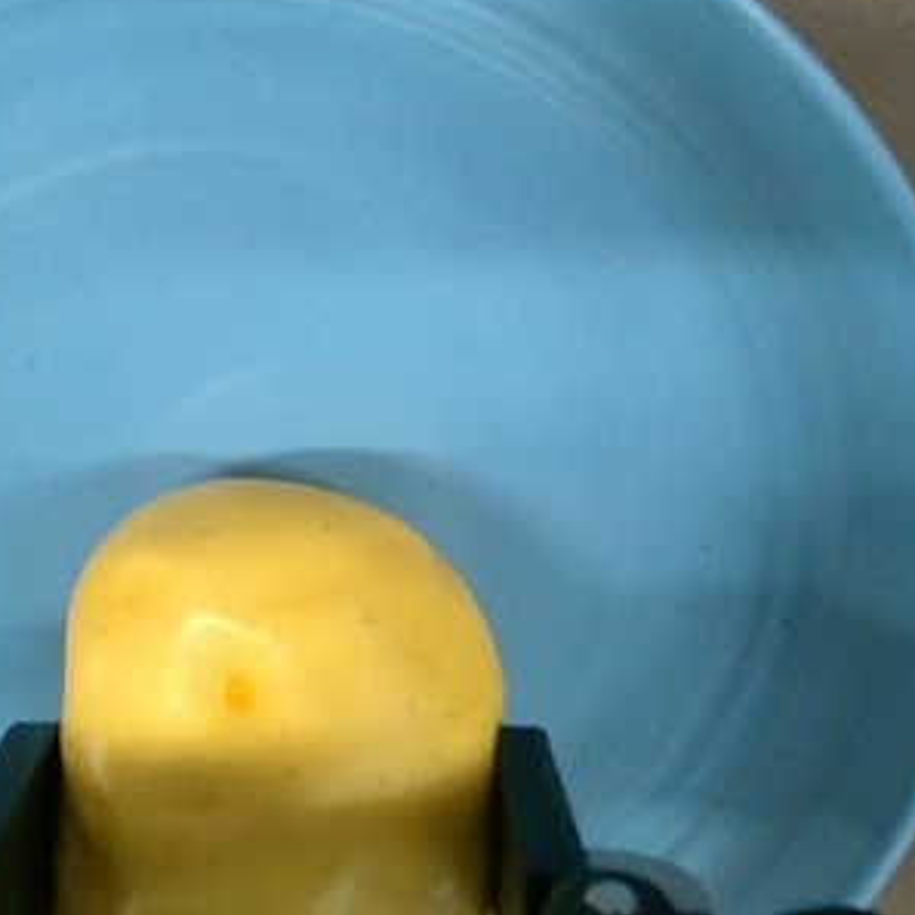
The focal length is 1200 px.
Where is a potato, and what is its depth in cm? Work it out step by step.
Location: (269, 756)
Opposite edges: (61, 776), (492, 801)
Size in pixels = √((492 − 61)² + (801 − 776)²) = 432 px
True size ≈ 5.1 cm
Depth = focal length × true size / size in pixels = 1200 × 5.1 / 432 = 14.2 cm
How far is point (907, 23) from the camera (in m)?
0.147
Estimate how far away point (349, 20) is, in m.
0.136
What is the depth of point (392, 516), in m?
0.152
